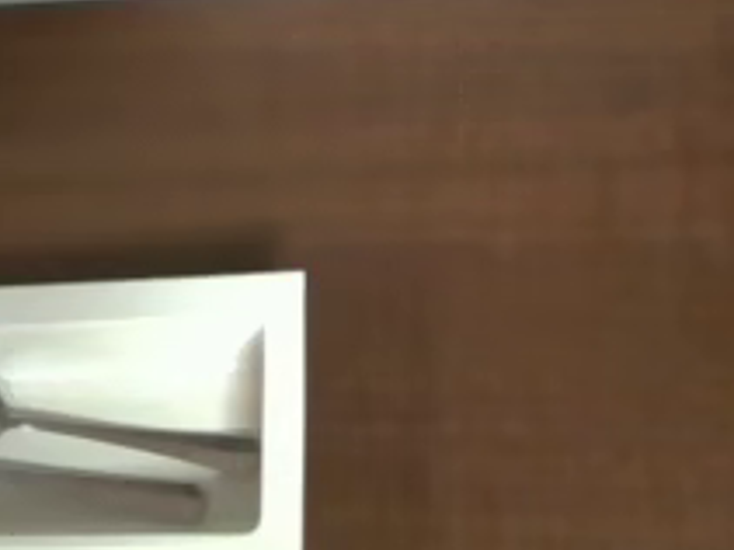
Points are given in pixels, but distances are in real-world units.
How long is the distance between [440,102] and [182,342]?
18.1cm

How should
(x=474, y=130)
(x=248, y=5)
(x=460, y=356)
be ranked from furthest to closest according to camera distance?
(x=248, y=5) > (x=474, y=130) > (x=460, y=356)

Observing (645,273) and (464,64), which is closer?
(645,273)

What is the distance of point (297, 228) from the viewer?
1.853ft

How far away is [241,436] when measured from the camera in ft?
1.71

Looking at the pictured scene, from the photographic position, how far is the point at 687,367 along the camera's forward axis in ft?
1.68

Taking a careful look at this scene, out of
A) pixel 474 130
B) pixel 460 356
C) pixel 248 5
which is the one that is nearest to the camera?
pixel 460 356

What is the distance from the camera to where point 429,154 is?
569mm

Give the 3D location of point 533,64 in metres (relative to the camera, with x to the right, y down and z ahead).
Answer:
(0.084, -0.106, 0.578)

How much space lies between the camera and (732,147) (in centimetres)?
54.6

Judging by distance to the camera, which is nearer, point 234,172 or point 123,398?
point 123,398

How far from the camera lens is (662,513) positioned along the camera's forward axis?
1.608 ft

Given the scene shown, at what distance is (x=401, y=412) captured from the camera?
20.61 inches

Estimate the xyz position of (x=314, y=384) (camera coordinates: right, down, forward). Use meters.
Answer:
(-0.025, 0.052, 0.534)

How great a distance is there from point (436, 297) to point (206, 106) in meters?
0.16

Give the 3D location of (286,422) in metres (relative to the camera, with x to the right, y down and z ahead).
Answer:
(-0.034, 0.063, 0.477)

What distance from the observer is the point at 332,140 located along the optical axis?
22.81 inches

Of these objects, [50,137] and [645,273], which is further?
[50,137]

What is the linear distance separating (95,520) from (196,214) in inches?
6.33

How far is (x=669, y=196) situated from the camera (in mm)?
542

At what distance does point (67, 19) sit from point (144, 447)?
0.25 metres

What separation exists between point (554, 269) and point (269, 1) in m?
0.22

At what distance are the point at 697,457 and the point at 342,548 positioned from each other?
16.2cm
